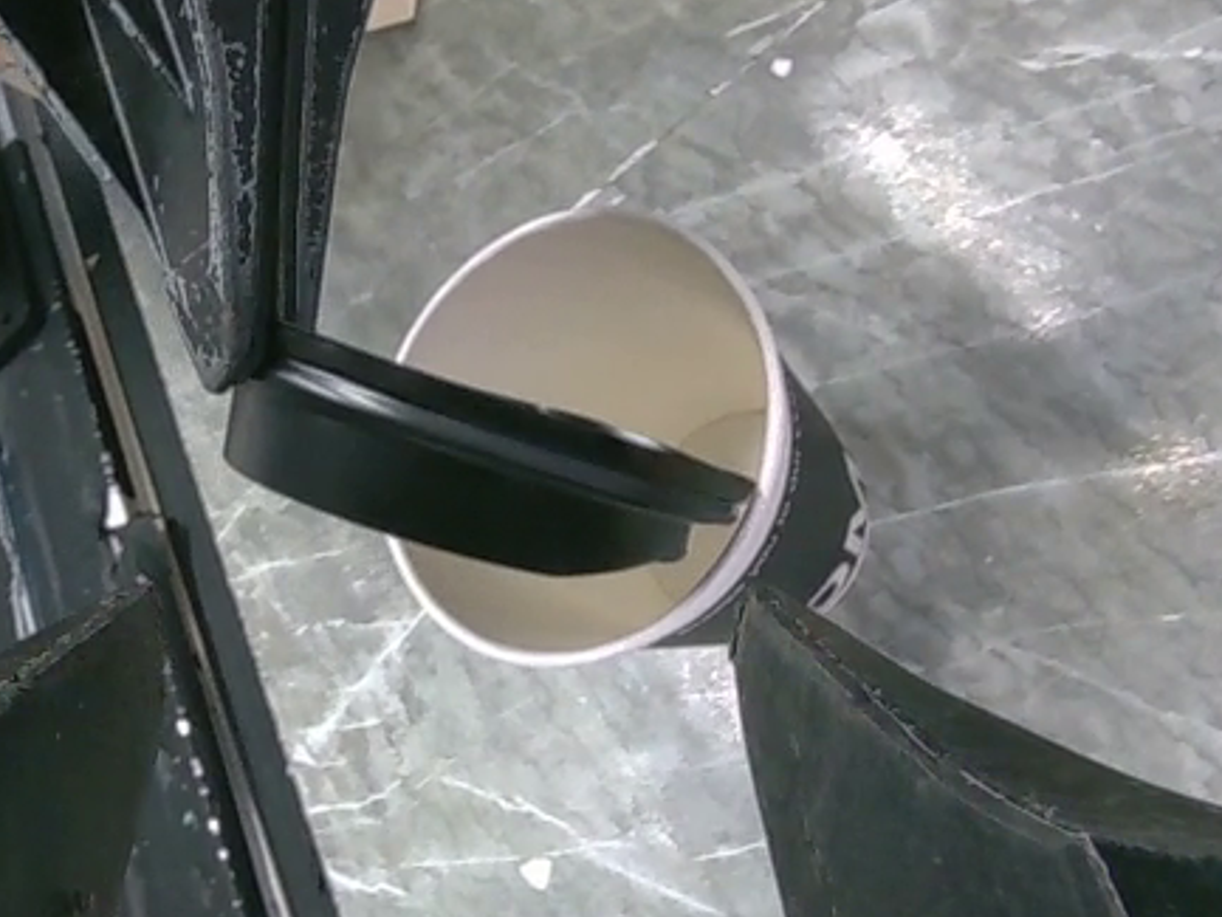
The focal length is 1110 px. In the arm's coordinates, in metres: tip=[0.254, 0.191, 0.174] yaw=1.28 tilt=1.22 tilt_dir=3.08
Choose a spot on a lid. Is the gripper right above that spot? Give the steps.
Lid: pixel (447, 466)
Going straight down, the gripper lands at: (637, 657)
Error right in the picture ≈ 0.006 m, ignoring height (the point only appears left of the landing spot because of the viewpoint)
Error up in the picture ≈ 0.018 m
Picture right, in the arm's axes = (cos(yaw), sin(yaw)) = (cos(1.28), sin(1.28)) = (0.287, 0.958)
Picture up, in the arm's axes = (-sin(yaw), cos(yaw)) = (-0.958, 0.287)
Move = error right × picture right + error up × picture up = 0.006 × (0.287, 0.958) + 0.018 × (-0.958, 0.287) = (-0.016, 0.011) m
New position = tip + move = (0.254, 0.191) + (-0.016, 0.011) = (0.238, 0.202) m
Distance to move = √((-0.016)² + 0.011²) = 0.019 m
Lined up (within 0.02 m)? 0.019 < 0.02, so yes
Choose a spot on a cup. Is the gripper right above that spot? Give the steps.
Cup: pixel (602, 314)
Going straight down, the gripper lands at: (637, 657)
Error right in the picture ≈ -0.015 m
Error up in the picture ≈ 0.077 m
Picture right, in the arm's axes = (cos(yaw), sin(yaw)) = (cos(1.28), sin(1.28)) = (0.287, 0.958)
Picture up, in the arm's axes = (-sin(yaw), cos(yaw)) = (-0.958, 0.287)
Move = error right × picture right + error up × picture up = -0.015 × (0.287, 0.958) + 0.077 × (-0.958, 0.287) = (-0.078, 0.008) m
New position = tip + move = (0.254, 0.191) + (-0.078, 0.008) = (0.176, 0.199) m
Distance to move = √((-0.078)² + 0.008²) = 0.078 m
Lined up (within 0.02 m)? 0.078 ≥ 0.02, so no
